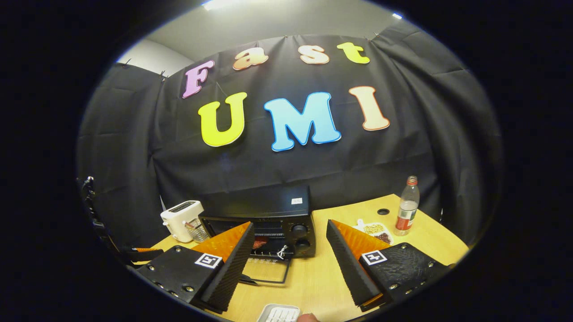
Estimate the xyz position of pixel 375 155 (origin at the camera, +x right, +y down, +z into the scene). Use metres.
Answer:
(0.419, -0.046, 0.601)

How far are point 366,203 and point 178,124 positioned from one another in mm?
1176

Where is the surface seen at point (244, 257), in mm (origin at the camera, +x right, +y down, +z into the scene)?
(-37, 90, 92)

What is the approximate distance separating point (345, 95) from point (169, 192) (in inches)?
50.01

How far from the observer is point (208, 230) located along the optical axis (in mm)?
341

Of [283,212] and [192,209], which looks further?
[192,209]

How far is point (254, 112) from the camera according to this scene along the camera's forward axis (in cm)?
66.8

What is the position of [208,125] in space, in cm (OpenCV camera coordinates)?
(-44.0, -24.0, 68.1)

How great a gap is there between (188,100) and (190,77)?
257 mm

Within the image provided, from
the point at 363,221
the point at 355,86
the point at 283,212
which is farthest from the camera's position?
the point at 355,86

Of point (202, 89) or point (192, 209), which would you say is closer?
point (192, 209)

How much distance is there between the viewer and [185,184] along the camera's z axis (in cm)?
71.4

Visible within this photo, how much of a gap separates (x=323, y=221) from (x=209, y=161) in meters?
0.662

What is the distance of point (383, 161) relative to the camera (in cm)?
59.4

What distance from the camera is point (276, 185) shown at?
67.5 cm

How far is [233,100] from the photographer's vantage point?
2.199ft

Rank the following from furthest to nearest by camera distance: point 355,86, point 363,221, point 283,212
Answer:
point 355,86
point 363,221
point 283,212

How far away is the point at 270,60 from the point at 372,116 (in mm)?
681

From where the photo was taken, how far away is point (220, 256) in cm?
7.1

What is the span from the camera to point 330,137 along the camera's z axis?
0.629 metres

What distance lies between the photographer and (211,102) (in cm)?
67.5

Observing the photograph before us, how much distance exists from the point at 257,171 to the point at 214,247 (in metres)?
0.608

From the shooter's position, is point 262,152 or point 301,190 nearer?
point 301,190
